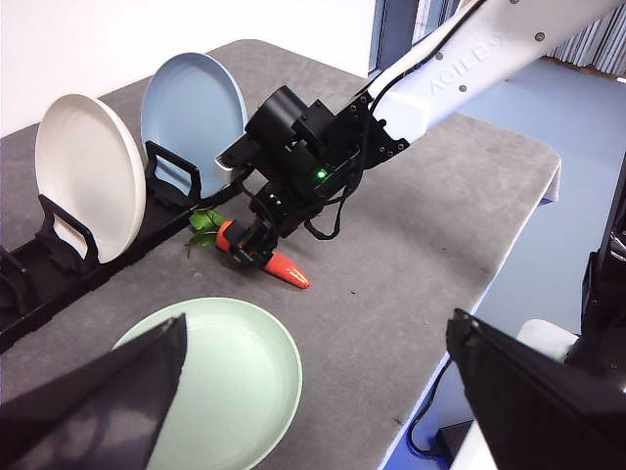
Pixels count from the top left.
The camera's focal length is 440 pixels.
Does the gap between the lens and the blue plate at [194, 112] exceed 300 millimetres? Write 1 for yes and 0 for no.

1

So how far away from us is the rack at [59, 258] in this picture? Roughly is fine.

55 centimetres.

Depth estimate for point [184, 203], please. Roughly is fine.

63 centimetres.

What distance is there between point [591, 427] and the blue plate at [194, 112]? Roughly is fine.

65 centimetres.

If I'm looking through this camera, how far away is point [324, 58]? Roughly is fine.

142 centimetres.

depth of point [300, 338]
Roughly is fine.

51 centimetres.

